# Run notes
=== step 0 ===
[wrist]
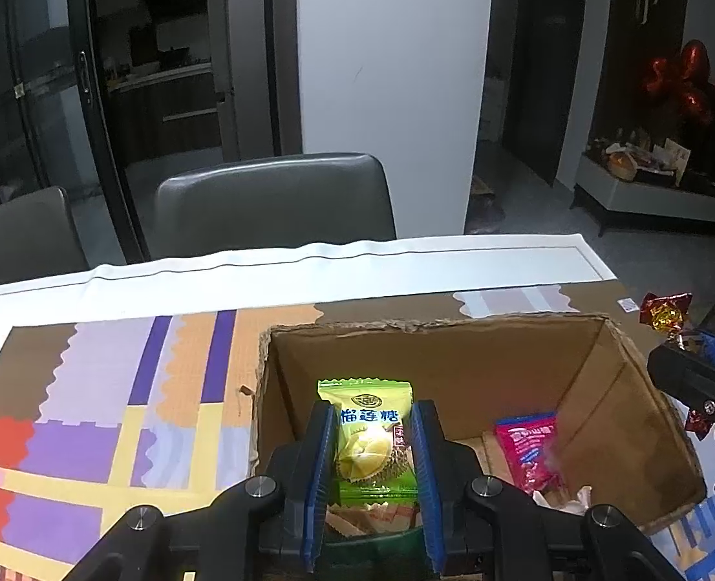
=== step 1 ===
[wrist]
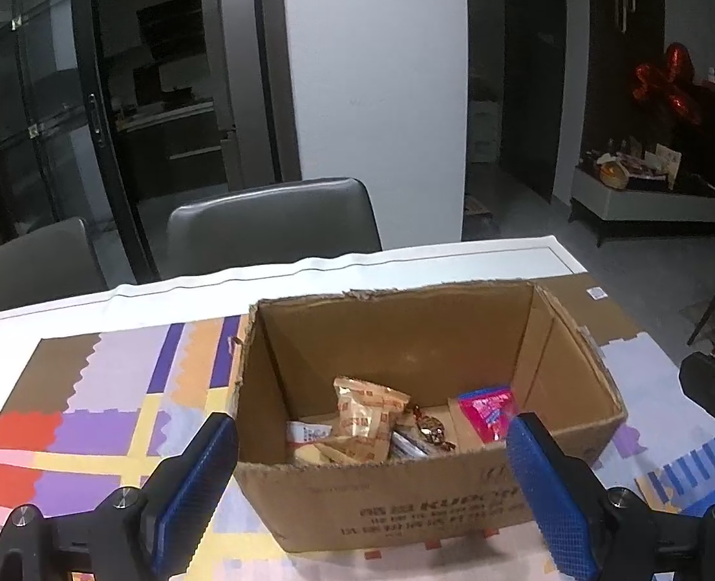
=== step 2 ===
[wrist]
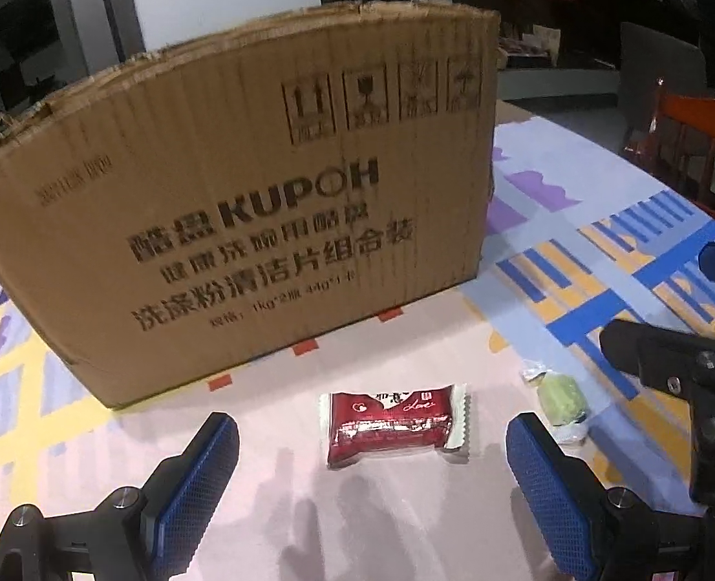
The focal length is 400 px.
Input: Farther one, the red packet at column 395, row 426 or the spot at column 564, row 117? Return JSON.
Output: {"answer": "spot at column 564, row 117"}
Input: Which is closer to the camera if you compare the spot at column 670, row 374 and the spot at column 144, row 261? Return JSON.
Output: {"answer": "spot at column 670, row 374"}
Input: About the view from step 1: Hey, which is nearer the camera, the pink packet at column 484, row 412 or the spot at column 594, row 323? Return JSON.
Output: {"answer": "pink packet at column 484, row 412"}
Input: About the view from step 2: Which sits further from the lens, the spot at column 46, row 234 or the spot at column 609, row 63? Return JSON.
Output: {"answer": "spot at column 609, row 63"}
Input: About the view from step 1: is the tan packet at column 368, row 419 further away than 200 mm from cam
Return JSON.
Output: {"answer": true}
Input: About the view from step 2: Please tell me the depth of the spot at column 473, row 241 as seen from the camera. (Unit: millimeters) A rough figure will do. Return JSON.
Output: {"answer_mm": 209}
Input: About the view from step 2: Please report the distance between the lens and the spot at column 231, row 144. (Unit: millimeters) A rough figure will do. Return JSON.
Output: {"answer_mm": 127}
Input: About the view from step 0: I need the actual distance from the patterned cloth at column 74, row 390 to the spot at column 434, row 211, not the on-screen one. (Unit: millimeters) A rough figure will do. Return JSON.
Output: {"answer_mm": 1311}
